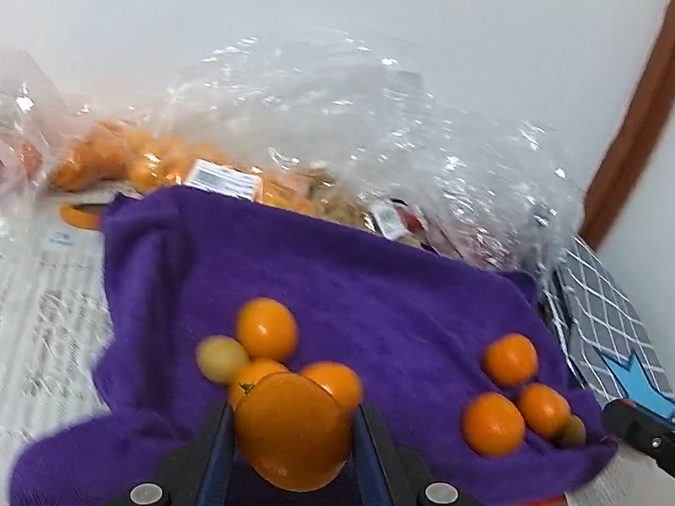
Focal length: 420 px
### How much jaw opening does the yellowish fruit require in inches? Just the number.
1.0

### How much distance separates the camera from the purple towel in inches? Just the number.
12.9

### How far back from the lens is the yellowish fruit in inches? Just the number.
7.8

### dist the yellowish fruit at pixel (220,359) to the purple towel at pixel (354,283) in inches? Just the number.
6.3

